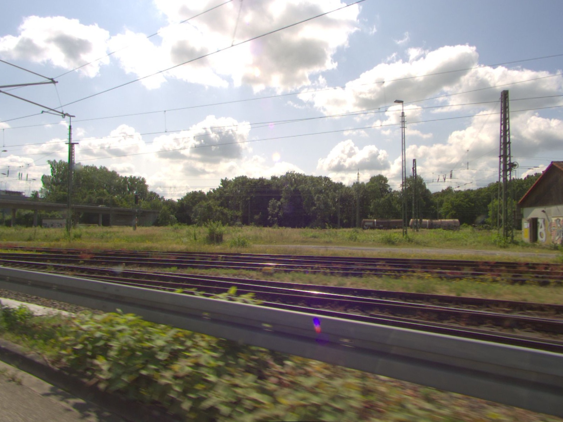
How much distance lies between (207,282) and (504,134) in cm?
2808

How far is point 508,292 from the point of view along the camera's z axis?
8798mm

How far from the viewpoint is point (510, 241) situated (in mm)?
27383

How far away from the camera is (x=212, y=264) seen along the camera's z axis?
1544 cm

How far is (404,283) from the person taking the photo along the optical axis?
975 centimetres

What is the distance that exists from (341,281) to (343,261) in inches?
257

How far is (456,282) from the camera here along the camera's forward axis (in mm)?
9285

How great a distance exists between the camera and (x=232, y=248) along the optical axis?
72.8 feet

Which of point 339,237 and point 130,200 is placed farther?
point 130,200

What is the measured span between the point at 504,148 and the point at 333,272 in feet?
77.1

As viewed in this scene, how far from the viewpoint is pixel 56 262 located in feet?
51.7

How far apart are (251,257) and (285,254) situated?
286 centimetres

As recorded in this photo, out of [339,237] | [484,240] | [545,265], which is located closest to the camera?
[545,265]

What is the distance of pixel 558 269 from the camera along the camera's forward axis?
13.8 meters

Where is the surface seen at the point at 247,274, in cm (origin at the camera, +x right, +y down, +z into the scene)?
(-116, 209, 1178)

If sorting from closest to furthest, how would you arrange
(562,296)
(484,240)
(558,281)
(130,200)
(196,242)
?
(562,296) < (558,281) < (196,242) < (484,240) < (130,200)

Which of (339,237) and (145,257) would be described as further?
(339,237)

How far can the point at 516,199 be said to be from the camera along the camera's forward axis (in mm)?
27525

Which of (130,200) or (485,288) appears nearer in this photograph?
(485,288)

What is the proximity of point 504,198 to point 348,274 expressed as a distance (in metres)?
22.1

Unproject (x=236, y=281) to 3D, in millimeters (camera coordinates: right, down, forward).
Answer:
(-1305, 1998, 10119)

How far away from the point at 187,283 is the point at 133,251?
13139 millimetres

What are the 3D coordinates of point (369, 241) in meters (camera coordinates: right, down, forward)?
(8.00, 2.68, 31.10)
